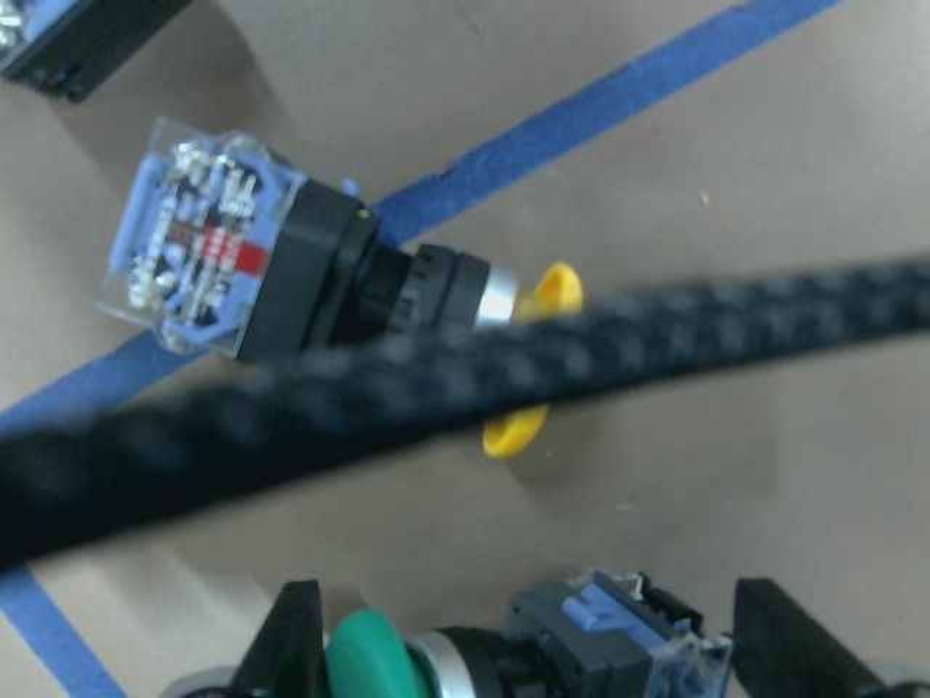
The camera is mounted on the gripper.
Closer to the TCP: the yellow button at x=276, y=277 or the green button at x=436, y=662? the green button
